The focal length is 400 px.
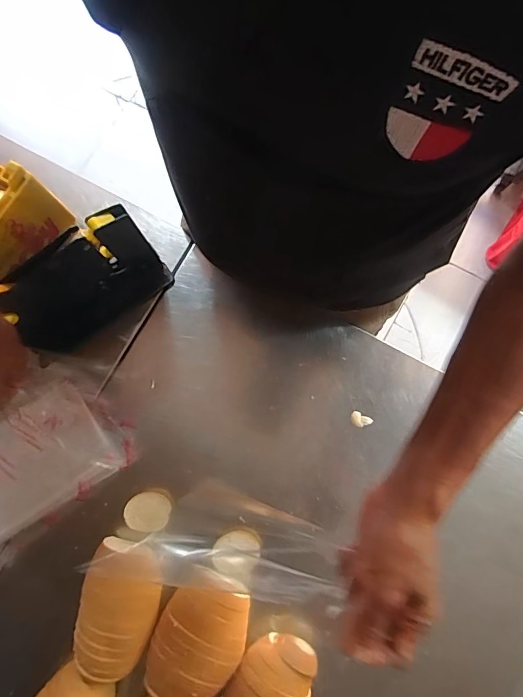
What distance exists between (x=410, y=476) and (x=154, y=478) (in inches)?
13.06

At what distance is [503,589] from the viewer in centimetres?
48.7

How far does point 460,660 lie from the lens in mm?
463

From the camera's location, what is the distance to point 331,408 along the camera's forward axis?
0.527m

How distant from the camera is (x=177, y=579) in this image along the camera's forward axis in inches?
18.60

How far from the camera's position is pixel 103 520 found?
515 millimetres

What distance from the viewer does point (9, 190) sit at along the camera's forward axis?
46.3 centimetres

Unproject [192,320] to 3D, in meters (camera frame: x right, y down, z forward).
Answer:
(-0.095, -0.039, 0.557)

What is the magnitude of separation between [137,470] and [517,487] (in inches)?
19.65

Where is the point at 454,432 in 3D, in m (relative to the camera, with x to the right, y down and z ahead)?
(0.146, 0.063, 0.304)

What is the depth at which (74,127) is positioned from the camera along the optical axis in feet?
4.363

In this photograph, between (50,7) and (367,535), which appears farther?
(50,7)

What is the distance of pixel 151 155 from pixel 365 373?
1.371m

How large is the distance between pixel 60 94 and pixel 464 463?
152.9cm

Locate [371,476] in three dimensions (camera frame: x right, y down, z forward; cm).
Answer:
(13.8, 16.0, 50.4)

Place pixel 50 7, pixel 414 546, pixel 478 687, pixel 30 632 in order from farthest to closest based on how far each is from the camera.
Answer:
pixel 50 7, pixel 30 632, pixel 478 687, pixel 414 546

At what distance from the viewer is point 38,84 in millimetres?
1204

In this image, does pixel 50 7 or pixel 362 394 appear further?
pixel 50 7

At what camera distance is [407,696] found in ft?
1.505

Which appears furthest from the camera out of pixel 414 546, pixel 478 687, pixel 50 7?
pixel 50 7

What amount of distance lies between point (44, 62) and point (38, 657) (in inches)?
58.22

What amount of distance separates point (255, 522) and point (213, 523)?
0.054 meters

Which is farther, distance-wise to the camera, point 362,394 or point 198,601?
point 362,394
